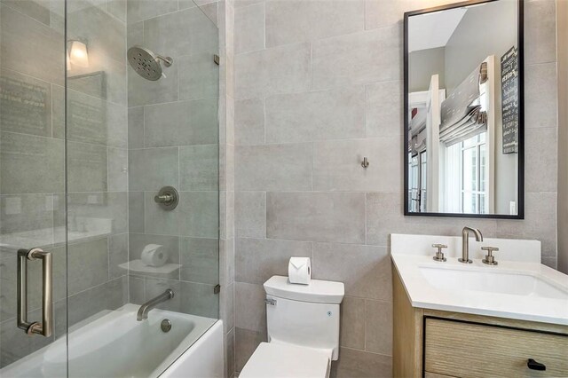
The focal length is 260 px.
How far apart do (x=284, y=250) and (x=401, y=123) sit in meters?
0.93

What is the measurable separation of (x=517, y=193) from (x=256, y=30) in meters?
1.61

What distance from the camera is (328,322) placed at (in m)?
1.32

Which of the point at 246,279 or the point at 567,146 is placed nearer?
the point at 567,146

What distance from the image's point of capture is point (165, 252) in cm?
144

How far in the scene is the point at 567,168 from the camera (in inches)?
42.7

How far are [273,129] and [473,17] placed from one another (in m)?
1.10

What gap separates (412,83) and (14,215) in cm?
194

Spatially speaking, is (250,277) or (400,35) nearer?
(400,35)

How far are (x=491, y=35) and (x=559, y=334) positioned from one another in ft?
4.03

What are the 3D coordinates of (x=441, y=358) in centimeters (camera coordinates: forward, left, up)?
(80, -48, -52)

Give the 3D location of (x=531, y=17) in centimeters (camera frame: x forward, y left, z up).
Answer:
(116, -110, 76)

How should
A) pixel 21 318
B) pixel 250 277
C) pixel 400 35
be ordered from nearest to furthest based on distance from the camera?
pixel 21 318 → pixel 400 35 → pixel 250 277

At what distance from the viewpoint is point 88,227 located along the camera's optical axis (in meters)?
1.33

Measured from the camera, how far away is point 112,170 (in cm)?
141

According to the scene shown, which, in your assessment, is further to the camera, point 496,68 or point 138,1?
point 138,1

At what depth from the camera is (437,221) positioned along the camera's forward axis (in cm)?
129

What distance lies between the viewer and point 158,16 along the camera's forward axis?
4.65 ft

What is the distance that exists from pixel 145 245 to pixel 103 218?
253 mm

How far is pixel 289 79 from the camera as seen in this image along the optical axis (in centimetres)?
151

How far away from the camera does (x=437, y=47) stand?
50.3 inches

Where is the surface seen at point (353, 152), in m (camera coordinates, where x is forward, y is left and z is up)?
(1.40, -0.37, 0.20)

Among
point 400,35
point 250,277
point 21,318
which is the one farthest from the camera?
point 250,277
